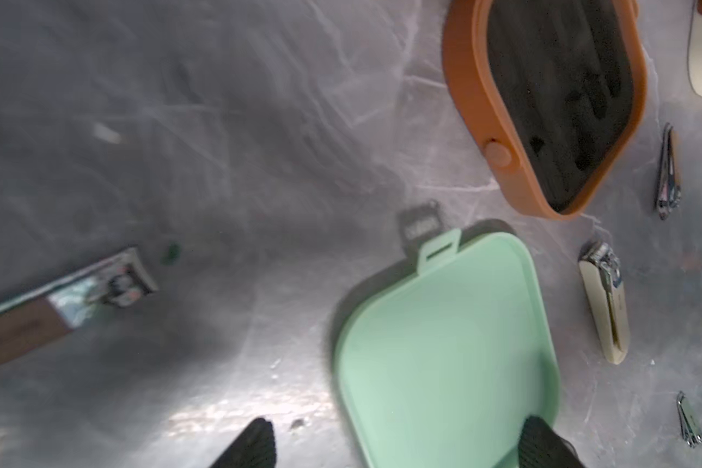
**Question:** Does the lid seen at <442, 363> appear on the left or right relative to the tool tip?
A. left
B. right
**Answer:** B. right

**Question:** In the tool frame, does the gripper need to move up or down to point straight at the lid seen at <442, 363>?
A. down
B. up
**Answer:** A. down

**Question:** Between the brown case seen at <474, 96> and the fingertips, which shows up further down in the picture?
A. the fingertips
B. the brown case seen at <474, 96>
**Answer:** A. the fingertips

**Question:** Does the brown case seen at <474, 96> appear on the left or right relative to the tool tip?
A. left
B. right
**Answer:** B. right

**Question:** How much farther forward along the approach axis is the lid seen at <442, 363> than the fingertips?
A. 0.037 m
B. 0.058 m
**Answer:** B. 0.058 m

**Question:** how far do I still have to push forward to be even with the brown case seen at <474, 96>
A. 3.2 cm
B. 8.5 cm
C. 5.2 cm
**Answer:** B. 8.5 cm

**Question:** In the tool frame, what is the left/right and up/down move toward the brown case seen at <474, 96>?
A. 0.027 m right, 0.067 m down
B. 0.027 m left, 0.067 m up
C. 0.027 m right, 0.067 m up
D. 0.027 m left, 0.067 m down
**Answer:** C. 0.027 m right, 0.067 m up

